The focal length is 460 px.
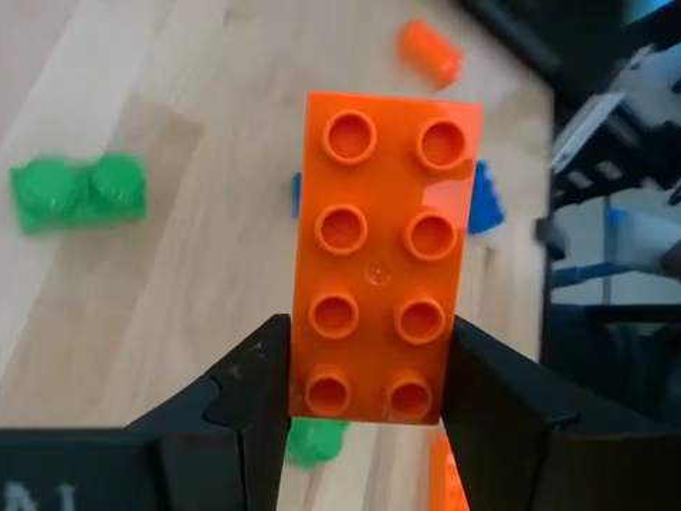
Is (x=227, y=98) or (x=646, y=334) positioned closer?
(x=227, y=98)

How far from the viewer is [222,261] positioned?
0.292 meters

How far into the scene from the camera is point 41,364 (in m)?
0.223

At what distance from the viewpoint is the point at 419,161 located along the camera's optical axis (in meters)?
0.086

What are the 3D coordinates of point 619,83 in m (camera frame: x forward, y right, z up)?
(0.550, 0.324, 0.201)

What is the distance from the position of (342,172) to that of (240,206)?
23.1 centimetres

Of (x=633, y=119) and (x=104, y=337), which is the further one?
(x=633, y=119)

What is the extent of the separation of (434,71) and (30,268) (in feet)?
1.239

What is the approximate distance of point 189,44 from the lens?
0.308 m

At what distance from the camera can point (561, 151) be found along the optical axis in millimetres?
564

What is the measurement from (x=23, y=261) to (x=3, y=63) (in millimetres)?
111

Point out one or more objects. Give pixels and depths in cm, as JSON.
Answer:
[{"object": "orange block", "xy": [386, 256], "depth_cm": 9.0}]

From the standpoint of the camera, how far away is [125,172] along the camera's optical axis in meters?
0.232

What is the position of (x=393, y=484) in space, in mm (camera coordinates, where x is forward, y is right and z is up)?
(334, 38, -167)

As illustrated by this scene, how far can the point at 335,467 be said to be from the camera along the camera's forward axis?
30.8 cm

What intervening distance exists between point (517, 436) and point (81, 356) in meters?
0.235

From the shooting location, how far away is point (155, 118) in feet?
0.932

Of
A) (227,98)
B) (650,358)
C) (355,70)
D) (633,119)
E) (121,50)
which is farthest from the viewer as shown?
(650,358)
